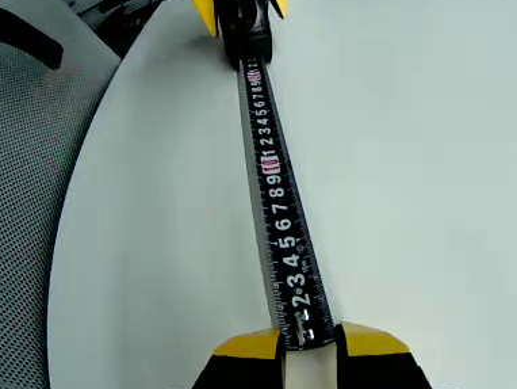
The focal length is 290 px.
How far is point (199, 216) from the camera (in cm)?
16.6
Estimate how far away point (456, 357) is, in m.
0.112
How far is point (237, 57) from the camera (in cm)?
23.6
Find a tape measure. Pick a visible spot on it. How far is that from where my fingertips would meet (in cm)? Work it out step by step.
Where the fingertips would meet: at (311, 324), depth ≈ 12.5 cm
Tape measure: at (302, 315), depth ≈ 11.9 cm
Ahead = object depth - fingertip depth = 11.9 - 12.5 = -0.6 cm
Right of the fingertips ≈ -0.4 cm
Down from the fingertips ≈ -0.8 cm
Straight-line distance = sqrt(ahead^2 + right^2 + down^2) = sqrt((-0.6)^2 + (-0.4)^2 + (-0.8)^2) = 1.1 cm
